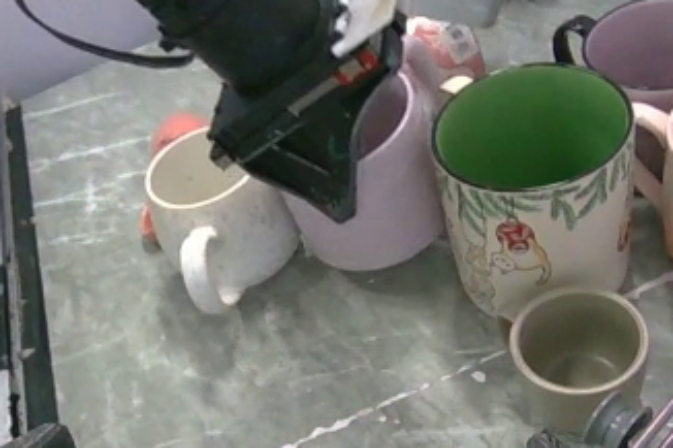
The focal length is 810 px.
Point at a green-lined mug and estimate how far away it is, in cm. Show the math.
Pixel: (529, 141)
Endpoints: (521, 66), (559, 286)
Size in the image = sqrt((559 - 521)**2 + (286 - 66)**2) = 223 px
True size ~ 12.5 cm
Depth = focal length * true size / size in the image = 810 * 12.5 / 223 = 45.4 cm
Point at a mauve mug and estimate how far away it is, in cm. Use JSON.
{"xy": [667, 44], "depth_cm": 50.1}
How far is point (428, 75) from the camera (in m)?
0.514
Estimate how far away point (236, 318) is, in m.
0.543
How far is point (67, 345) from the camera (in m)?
0.572
